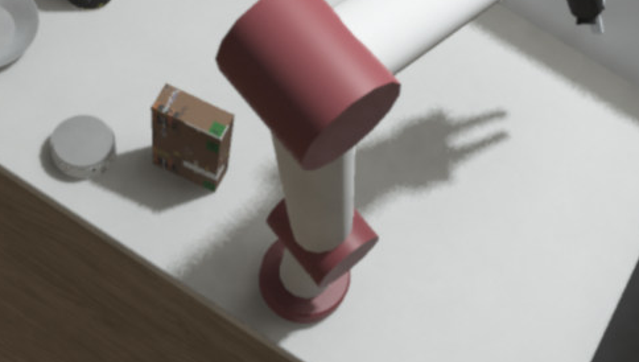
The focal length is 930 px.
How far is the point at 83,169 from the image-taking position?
4.124 feet

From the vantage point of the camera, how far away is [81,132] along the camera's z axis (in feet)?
4.183

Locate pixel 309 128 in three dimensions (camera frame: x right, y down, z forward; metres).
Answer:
(-0.007, -0.035, 0.624)

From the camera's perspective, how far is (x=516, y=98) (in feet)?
4.738

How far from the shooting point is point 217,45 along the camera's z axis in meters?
1.406

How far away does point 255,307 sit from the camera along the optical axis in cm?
124.2

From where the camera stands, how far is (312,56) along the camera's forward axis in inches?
24.63

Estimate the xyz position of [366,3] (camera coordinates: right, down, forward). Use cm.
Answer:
(3.5, -13.3, 68.9)

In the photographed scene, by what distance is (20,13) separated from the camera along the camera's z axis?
1369mm

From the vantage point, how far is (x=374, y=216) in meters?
1.323
